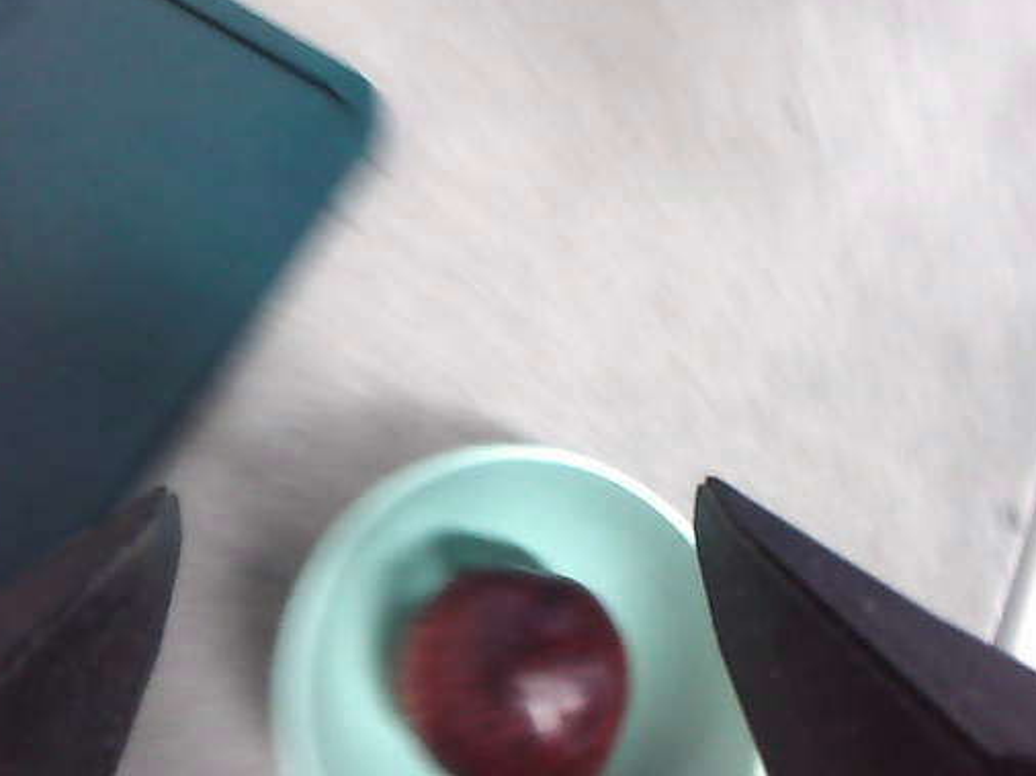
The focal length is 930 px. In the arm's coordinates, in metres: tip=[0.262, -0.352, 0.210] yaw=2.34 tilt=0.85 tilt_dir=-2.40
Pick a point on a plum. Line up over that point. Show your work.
Plum: pixel (512, 676)
Spot straight below the gripper: (431, 644)
Gap right in the picture ≈ 0.020 m
Gap up in the picture ≈ -0.008 m
Picture right, in the arm's axes = (cos(yaw), sin(yaw)) = (cos(2.34), sin(2.34)) = (-0.696, 0.718)
Picture up, in the arm's axes = (-sin(yaw), cos(yaw)) = (-0.718, -0.696)
Move = gap right * picture right + gap up * picture up = 0.020 * (-0.696, 0.718) + (-0.008) * (-0.718, -0.696) = (-0.008, 0.020) m
Goal = tip + move = (0.262, -0.352) + (-0.008, 0.020) = (0.254, -0.332) m
Distance to move = sqrt((-0.008)^2 + 0.020^2) = 0.022 m
Already lined up (within 0.02 m)? 0.022 >= 0.02, so no
